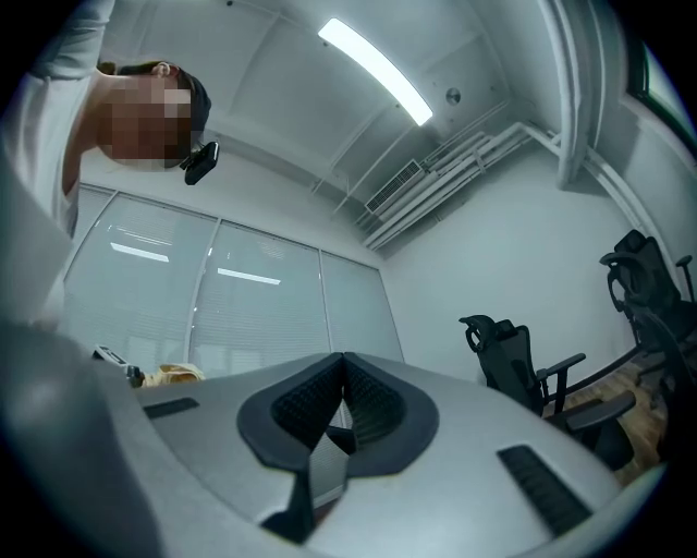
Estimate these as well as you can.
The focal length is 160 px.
[INFO] more distant of the point at (459, 228) / the point at (204, 189): The point at (459, 228)
[INFO] distance between the point at (342, 193) and the point at (314, 252): 1.4 meters
[INFO] the point at (342, 193) depth estimate: 2.7 meters
